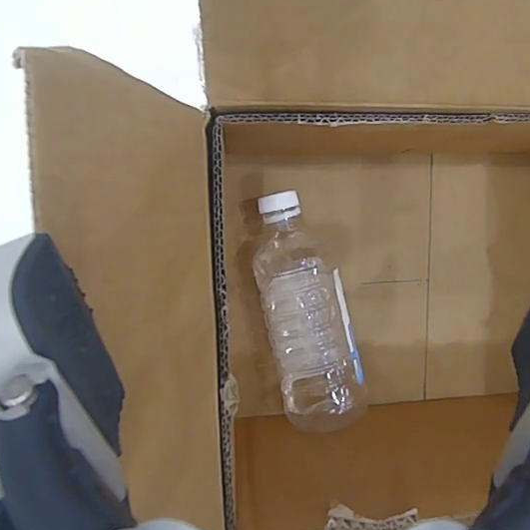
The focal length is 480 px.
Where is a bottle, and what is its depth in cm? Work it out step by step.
Pixel: (303, 298)
Edge pixels: (279, 192), (332, 430)
Span in the image = √((332 − 279)² + (430 − 192)²) = 244 px
Physical span ≈ 18.9 cm
Depth = focal length × physical span ÷ span in the image = 480 × 18.9 ÷ 244 = 37.2 cm
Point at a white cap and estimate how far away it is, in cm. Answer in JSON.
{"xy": [276, 207], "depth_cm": 36.6}
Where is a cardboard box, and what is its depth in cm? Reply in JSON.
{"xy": [489, 38], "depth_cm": 21.1}
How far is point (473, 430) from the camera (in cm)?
37.8
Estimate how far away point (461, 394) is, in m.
0.434
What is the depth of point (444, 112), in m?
0.244
